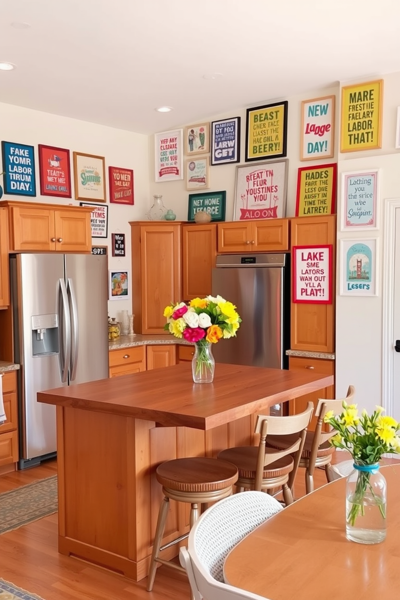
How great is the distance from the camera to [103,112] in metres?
5.56

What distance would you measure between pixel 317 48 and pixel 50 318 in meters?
2.81

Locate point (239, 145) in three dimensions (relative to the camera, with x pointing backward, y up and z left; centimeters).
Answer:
(-575, 149, -38)

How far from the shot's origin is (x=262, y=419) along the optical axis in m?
2.59

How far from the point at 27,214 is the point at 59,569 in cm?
271

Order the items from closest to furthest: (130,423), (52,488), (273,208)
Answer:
(130,423)
(52,488)
(273,208)

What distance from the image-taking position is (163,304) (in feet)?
19.6

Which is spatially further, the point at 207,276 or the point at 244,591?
the point at 207,276

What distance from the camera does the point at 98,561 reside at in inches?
118

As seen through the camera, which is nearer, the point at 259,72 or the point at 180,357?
the point at 259,72

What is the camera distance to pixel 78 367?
4914 mm

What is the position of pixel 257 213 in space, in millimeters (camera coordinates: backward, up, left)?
(-5594, 808, -540)

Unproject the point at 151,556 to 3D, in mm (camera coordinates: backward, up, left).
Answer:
(-2918, -1255, 238)

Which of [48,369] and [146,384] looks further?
[48,369]

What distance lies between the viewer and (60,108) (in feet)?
17.6

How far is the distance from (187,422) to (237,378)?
98cm

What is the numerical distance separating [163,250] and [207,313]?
2.83 metres

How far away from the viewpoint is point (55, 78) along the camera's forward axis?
4555 millimetres

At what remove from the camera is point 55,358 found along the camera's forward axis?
478 centimetres

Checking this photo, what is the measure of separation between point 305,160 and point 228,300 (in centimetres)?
142

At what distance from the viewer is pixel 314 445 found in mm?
3066

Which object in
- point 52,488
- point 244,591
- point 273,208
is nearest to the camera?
point 244,591

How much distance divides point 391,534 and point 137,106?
4.64m
